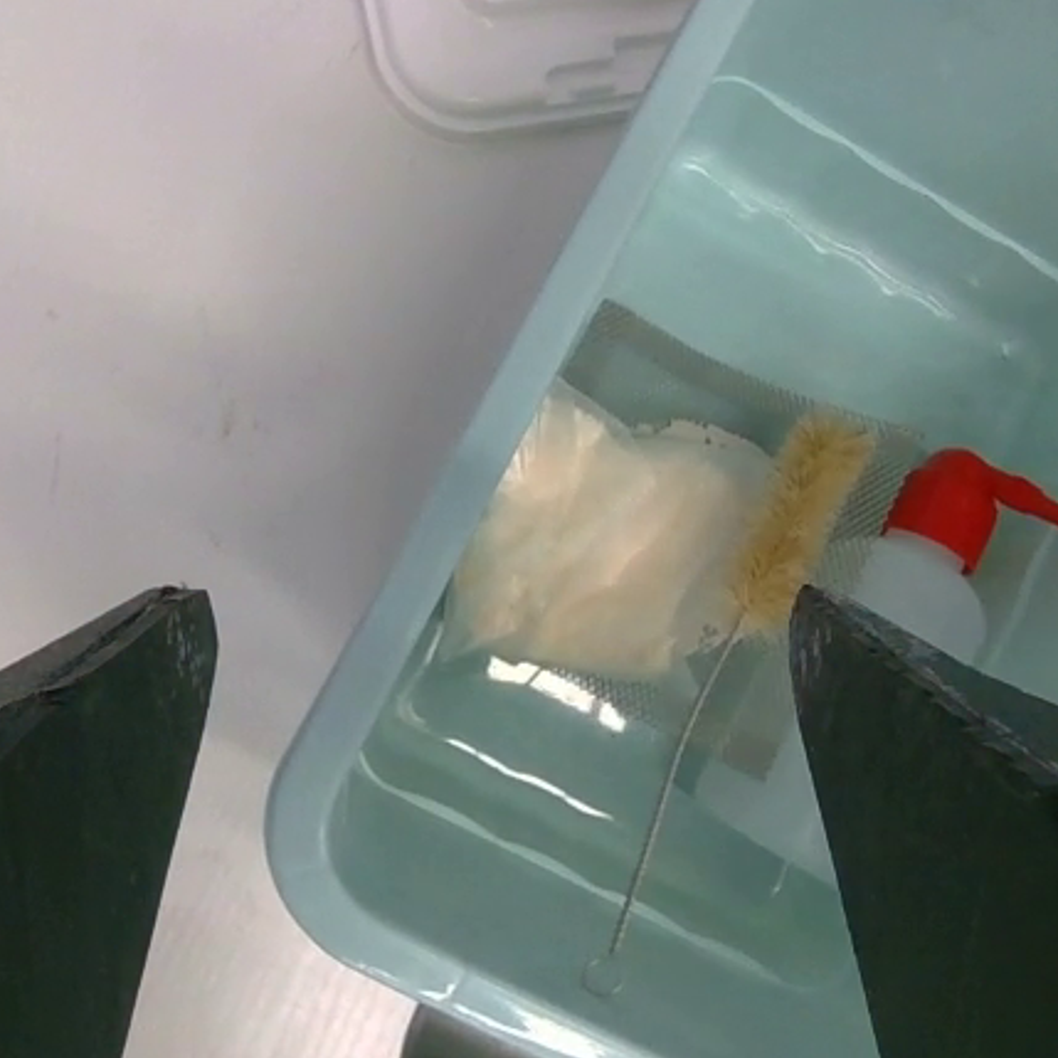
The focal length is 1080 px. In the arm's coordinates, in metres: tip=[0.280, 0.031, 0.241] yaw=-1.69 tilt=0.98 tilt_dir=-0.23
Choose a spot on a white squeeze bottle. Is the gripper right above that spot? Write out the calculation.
White squeeze bottle: pixel (960, 489)
Going straight down, the gripper lands at: (441, 602)
Gap right in the image ≈ 0.184 m
Gap up in the image ≈ 0.036 m
Image right, in the arm's axes = (cos(yaw), sin(yaw)) = (cos(-1.69), sin(-1.69)) = (-0.119, -0.993)
Image up, in the arm's axes = (-sin(yaw), cos(yaw)) = (0.993, -0.119)
Move = gap right × image right + gap up × image up = 0.184 × (-0.119, -0.993) + 0.036 × (0.993, -0.119) = (0.014, -0.187) m
Target = tip + move = (0.280, 0.031) + (0.014, -0.187) = (0.294, -0.156) m
Length of the move = √(0.014² + (-0.187)²) = 0.188 m
Lined up (within 0.02 m)? 0.188 ≥ 0.02, so no
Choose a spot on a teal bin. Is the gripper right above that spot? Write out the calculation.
Teal bin: pixel (990, 205)
Going straight down, the gripper lands at: (441, 602)
Gap right in the image ≈ 0.193 m
Gap up in the image ≈ 0.132 m
Image right, in the arm's axes = (cos(yaw), sin(yaw)) = (cos(-1.69), sin(-1.69)) = (-0.119, -0.993)
Image up, in the arm's axes = (-sin(yaw), cos(yaw)) = (0.993, -0.119)
Move = gap right × image right + gap up × image up = 0.193 × (-0.119, -0.993) + 0.132 × (0.993, -0.119) = (0.108, -0.207) m
Target = tip + move = (0.280, 0.031) + (0.108, -0.207) = (0.388, -0.176) m
Length of the move = √(0.108² + (-0.207)²) = 0.233 m
Lined up (within 0.02 m)? 0.233 ≥ 0.02, so no
